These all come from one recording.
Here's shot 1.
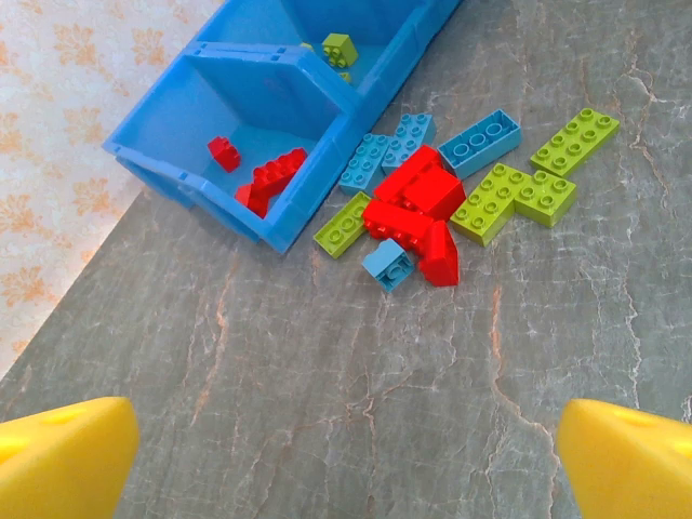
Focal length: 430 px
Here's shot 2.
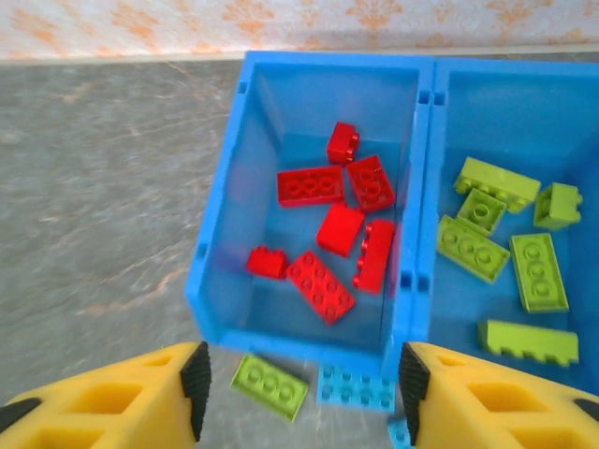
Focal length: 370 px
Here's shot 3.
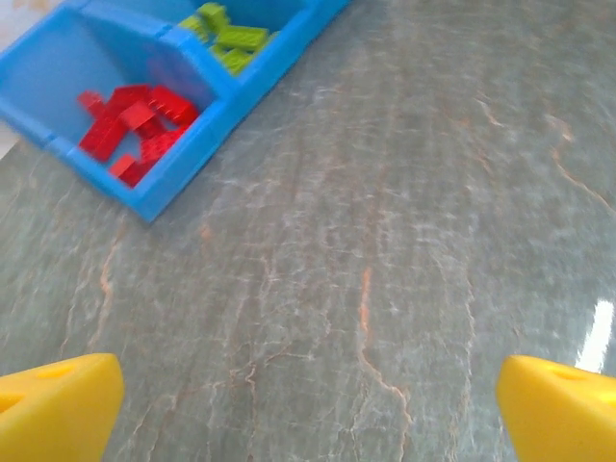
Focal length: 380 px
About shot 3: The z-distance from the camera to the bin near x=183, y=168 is 38.1 cm.
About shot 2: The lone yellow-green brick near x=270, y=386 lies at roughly 32.1 cm from the camera.
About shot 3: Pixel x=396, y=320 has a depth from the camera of 30.7 cm.
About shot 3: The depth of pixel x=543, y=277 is 30.0 cm.
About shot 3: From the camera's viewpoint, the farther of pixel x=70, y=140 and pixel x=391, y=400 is pixel x=70, y=140.
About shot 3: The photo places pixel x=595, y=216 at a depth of 31.4 cm.
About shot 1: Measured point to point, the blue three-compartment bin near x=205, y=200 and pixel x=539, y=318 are 28.7 cm apart.
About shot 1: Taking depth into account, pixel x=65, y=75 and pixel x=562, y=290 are 60.3 cm apart.
